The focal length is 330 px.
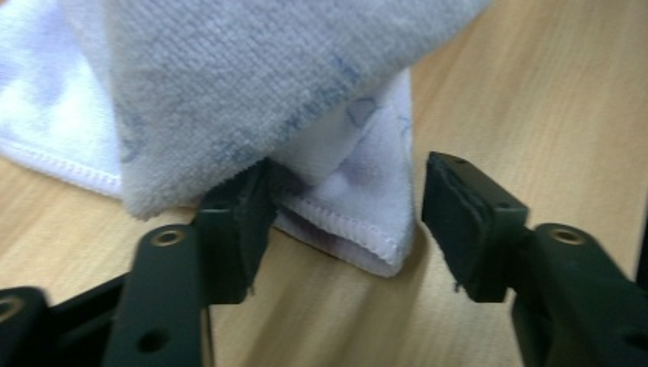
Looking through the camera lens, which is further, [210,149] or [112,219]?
[112,219]

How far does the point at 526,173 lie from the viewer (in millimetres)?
121

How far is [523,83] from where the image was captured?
0.139 m

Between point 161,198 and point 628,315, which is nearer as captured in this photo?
point 628,315

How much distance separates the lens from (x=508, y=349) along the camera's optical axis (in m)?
0.098

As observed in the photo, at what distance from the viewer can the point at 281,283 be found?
0.102 m

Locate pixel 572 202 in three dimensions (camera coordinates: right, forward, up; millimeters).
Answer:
(89, 118, -7)

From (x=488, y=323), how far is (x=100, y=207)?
0.421 ft

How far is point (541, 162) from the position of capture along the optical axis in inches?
4.88

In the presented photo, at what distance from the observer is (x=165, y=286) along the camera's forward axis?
5.4 centimetres

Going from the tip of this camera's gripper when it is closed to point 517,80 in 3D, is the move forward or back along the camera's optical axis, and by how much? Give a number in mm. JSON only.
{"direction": "forward", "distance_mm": 28}

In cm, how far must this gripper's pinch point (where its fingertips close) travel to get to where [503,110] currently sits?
7.3

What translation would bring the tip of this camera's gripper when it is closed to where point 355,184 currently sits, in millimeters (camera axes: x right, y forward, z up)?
(0, -10, 2)

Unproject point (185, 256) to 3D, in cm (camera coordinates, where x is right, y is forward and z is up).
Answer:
(-2.5, 6.1, -1.3)

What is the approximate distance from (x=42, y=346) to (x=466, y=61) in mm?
159

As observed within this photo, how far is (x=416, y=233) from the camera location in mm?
103

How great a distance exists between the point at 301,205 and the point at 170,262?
0.045 meters

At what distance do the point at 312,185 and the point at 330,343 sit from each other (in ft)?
0.151

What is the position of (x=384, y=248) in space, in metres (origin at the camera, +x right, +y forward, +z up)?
(0.017, 0.092, -0.018)

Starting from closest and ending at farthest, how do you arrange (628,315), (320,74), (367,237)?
(628,315) → (320,74) → (367,237)

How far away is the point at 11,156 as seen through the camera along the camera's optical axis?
112 millimetres

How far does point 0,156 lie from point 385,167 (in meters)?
0.130

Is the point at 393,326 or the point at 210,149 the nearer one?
the point at 210,149

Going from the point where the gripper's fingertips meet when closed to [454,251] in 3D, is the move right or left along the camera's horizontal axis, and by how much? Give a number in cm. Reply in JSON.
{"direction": "right", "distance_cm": 2.2}

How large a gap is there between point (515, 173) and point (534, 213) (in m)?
0.016

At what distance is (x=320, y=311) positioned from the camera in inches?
3.89

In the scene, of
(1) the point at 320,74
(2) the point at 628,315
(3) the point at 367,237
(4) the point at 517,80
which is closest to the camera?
(2) the point at 628,315
